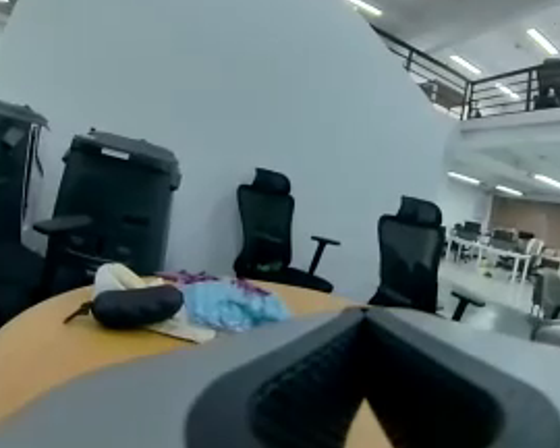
Q: So how far away from us is point (478, 44) in this picture?
A: 4.13 meters or so.
Q: What's the straight distance from point (115, 146) over to point (216, 129)?
A: Roughly 0.89 meters.
Q: Tell me how far into the scene point (361, 137) sits, measured from the camera.
A: 2.69 meters, roughly.
Q: Depth estimate for point (115, 146), please.
A: It's roughly 1.42 meters from the lens.
